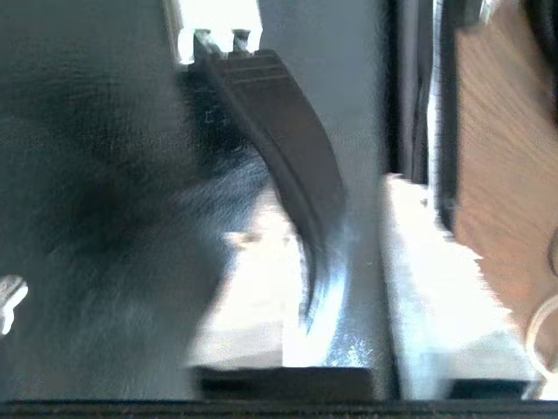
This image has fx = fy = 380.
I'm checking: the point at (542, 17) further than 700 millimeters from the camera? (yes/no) No.
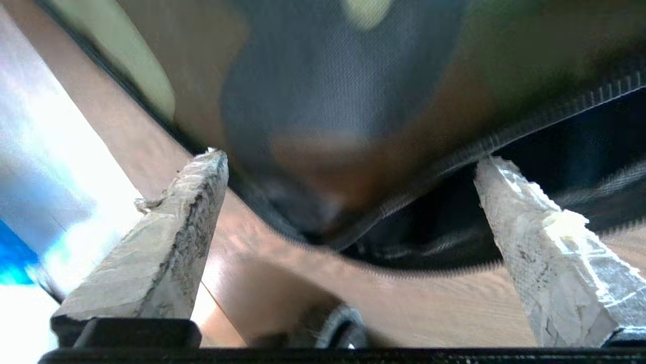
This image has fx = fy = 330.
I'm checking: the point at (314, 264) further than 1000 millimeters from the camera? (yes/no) No.
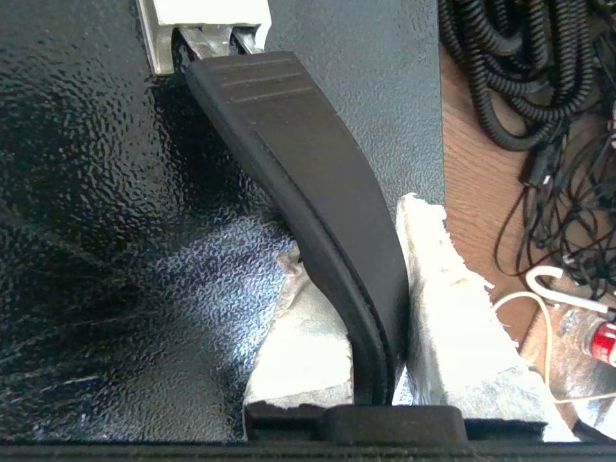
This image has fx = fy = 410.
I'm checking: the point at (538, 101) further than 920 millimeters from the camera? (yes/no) No.
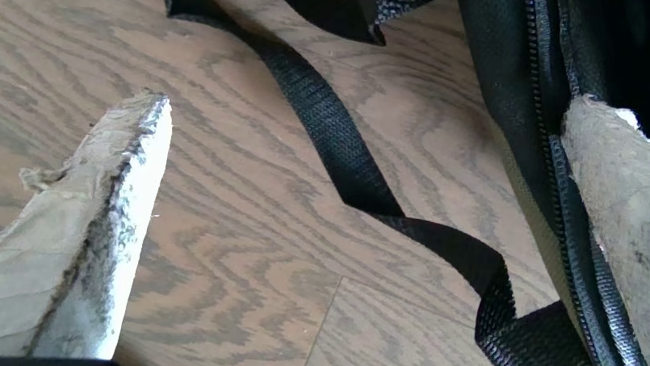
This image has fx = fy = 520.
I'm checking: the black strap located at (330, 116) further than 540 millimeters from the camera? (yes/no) No.
